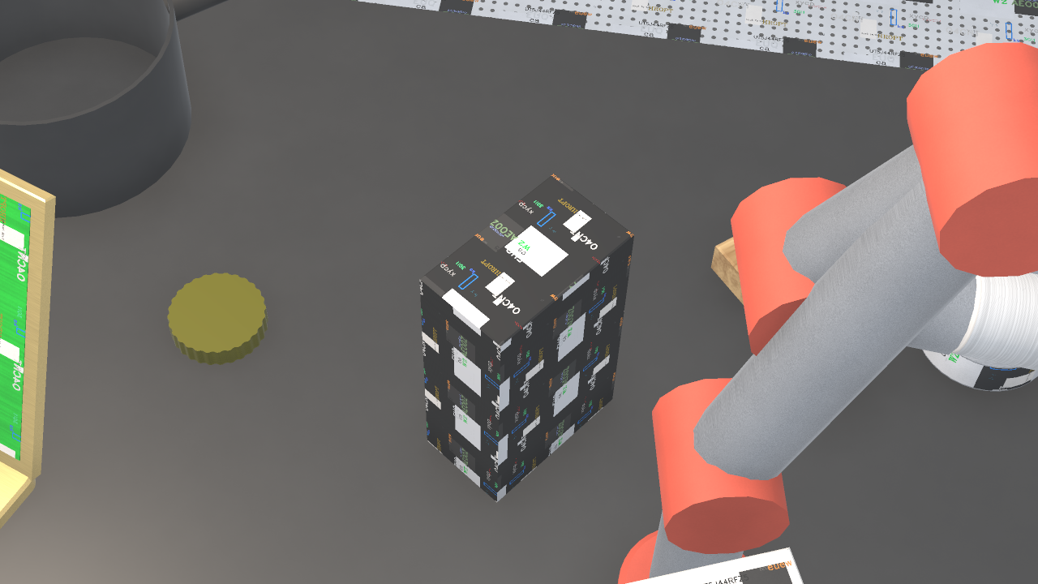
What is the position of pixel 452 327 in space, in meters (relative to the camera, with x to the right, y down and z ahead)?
(-0.035, 0.018, 0.834)

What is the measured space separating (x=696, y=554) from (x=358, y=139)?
43.5 cm

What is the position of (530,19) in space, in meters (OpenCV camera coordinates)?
(0.018, -0.426, 2.491)

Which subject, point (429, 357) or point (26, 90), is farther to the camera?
point (26, 90)

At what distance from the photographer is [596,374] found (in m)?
0.935

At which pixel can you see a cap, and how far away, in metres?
[217, 319], 0.996 metres

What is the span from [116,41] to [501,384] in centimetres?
47.5

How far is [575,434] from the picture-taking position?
970 millimetres

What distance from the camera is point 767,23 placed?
2.496 m

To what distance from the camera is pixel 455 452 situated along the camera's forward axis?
0.941m

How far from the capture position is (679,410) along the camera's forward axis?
76.0cm

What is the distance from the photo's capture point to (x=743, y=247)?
2.319ft

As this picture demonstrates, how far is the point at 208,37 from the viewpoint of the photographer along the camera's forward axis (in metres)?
1.155

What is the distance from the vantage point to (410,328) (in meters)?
1.012

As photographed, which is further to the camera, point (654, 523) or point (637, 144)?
point (637, 144)

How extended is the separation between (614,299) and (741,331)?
0.527 ft

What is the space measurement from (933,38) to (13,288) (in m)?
1.906
